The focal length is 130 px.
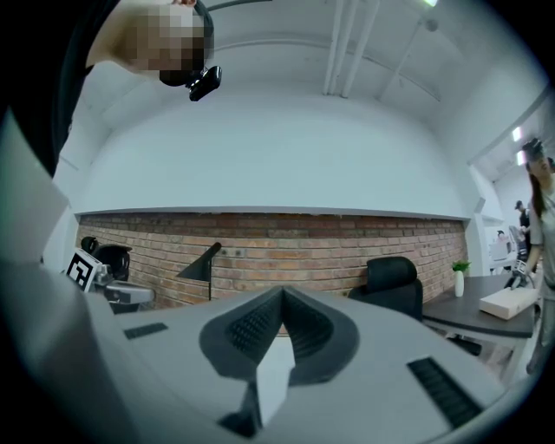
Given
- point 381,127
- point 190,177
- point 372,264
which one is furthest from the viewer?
point 381,127

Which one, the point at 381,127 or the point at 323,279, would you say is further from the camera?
the point at 381,127

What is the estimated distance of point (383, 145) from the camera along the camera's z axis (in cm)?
83.0

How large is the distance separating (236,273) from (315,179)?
2.237 ft

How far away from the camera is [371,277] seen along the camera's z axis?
0.552 m

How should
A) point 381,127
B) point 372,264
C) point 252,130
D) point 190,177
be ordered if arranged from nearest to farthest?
point 372,264 → point 190,177 → point 252,130 → point 381,127

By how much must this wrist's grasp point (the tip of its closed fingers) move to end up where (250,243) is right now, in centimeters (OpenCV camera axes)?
(-17.1, 7.8, 62.1)

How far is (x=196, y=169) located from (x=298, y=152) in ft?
2.156

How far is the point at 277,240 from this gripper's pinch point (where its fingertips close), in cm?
63.2

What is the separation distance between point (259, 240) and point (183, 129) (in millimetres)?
1167

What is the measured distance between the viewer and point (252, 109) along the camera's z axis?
90.5 centimetres

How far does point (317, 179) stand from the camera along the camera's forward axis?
2.290 ft

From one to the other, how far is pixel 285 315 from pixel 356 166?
0.909 metres

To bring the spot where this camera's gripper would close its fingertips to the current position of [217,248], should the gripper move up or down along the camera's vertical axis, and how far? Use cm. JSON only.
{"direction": "down", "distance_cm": 10.0}

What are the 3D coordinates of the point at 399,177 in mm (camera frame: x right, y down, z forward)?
(866, -316, 738)

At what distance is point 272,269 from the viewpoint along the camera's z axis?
0.687m

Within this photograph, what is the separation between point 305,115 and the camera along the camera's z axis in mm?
887

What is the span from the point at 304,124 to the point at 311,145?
0.240 m

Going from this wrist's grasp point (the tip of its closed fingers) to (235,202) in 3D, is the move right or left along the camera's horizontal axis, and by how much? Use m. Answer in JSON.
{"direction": "left", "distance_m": 0.230}

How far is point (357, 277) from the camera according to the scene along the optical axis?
26.50 inches

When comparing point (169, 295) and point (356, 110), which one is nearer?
point (169, 295)

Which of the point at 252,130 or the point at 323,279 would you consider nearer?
the point at 323,279

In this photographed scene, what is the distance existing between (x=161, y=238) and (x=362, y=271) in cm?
133.6

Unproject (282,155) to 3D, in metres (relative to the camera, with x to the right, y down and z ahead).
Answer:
(0.006, -0.394, 0.745)

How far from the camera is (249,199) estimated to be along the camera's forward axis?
655mm

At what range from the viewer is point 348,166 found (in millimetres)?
738

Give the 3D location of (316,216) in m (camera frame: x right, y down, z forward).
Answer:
(0.213, -0.024, 0.784)
